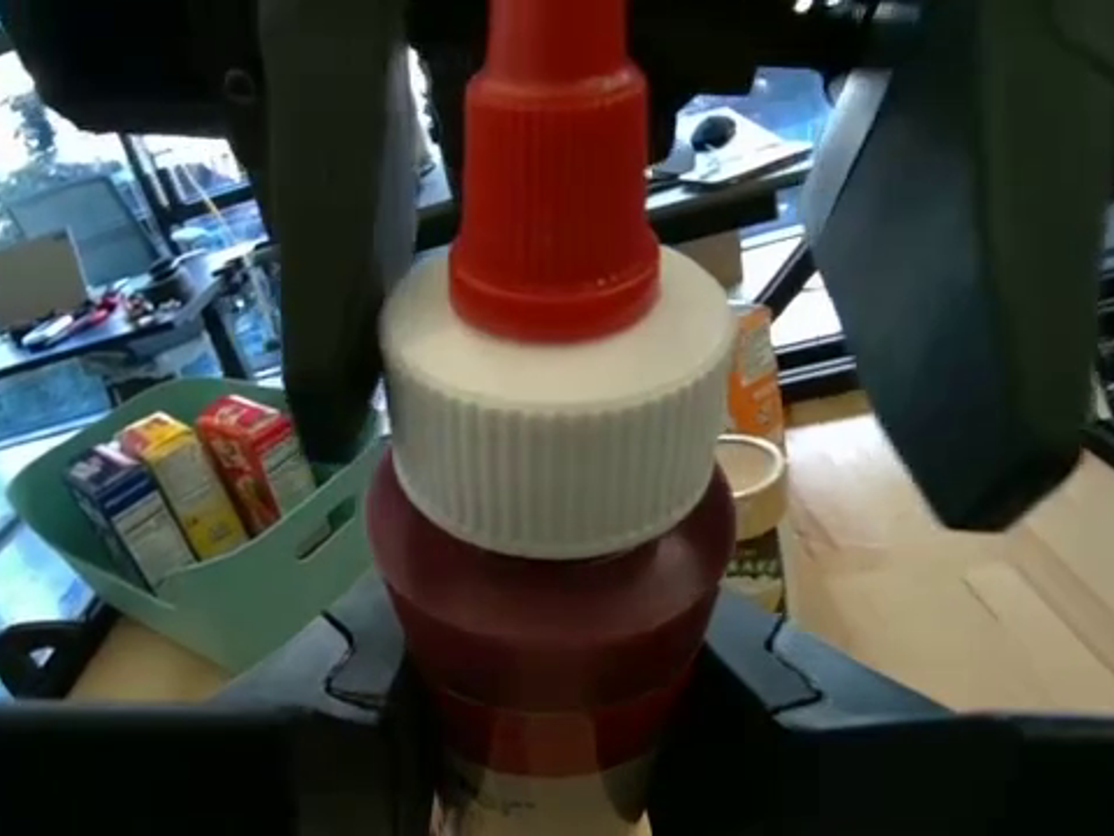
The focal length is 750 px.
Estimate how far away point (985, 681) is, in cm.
35.6
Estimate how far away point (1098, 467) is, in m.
0.459
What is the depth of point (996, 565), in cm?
41.5
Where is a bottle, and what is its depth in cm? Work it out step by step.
Position in the image: (553, 530)
Edges: (393, 418), (725, 418)
Apparent span = 725 − 393 = 332 px
Real span ≈ 2.5 cm
Depth = focal length × real span / apparent span = 750 × 2.5 / 332 = 5.6 cm
